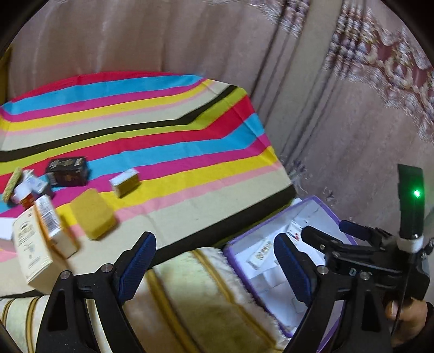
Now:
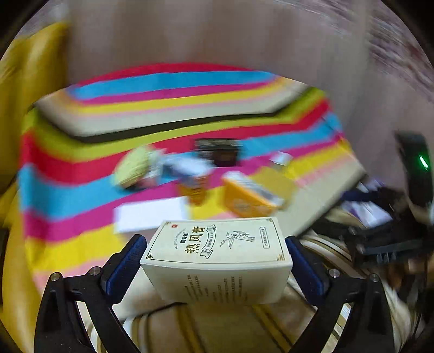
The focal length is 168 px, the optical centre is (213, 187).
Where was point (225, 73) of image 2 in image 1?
[141, 80]
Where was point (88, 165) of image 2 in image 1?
out of view
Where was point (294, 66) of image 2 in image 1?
[226, 66]
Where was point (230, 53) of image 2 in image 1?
[151, 58]
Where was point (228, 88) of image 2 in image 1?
[140, 96]
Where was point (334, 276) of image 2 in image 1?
on the gripper
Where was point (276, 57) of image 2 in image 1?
[205, 58]
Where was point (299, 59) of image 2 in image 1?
[231, 59]
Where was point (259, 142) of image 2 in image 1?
[128, 156]
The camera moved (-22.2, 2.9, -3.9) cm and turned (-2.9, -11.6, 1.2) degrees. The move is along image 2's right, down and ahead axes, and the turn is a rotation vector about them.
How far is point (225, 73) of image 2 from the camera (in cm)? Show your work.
Same point in image 1: (141, 80)
Lens distortion: too large to triangulate
Depth by eye ≈ 55.8 cm
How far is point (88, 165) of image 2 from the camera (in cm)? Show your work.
Same point in image 1: out of view, so can't triangulate
Depth by eye ≈ 25.8 cm
